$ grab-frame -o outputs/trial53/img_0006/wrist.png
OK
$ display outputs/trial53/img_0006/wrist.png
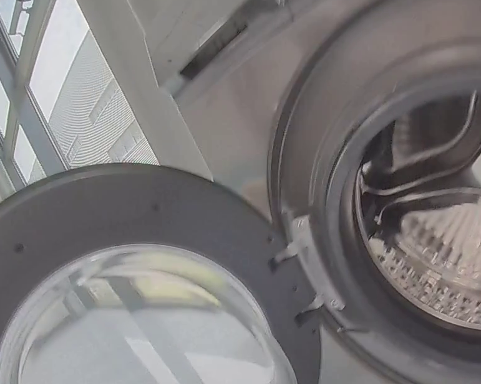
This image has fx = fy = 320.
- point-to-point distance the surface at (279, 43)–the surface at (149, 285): 260 millimetres
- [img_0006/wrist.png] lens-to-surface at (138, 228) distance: 299 millimetres
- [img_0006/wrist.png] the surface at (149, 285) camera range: 301 millimetres
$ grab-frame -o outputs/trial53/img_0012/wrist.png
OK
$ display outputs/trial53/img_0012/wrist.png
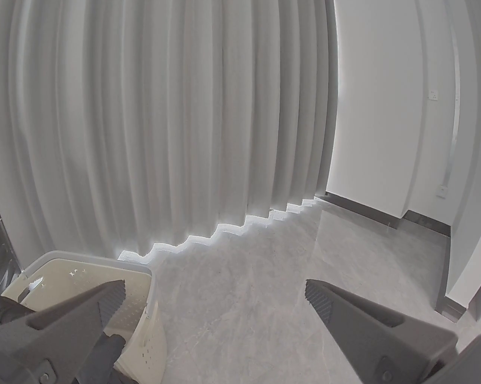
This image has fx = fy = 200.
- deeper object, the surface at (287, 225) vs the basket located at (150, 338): The surface at (287, 225)
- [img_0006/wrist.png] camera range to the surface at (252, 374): 321 millimetres
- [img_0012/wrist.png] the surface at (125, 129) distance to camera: 690 millimetres
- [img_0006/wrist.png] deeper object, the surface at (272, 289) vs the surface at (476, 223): The surface at (476, 223)
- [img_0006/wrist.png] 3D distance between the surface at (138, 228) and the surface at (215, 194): 86 millimetres
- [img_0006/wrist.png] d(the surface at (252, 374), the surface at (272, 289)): 100 millimetres
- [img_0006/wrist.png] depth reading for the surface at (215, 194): 340 millimetres
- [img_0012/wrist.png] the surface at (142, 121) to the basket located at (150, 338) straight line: 802 millimetres
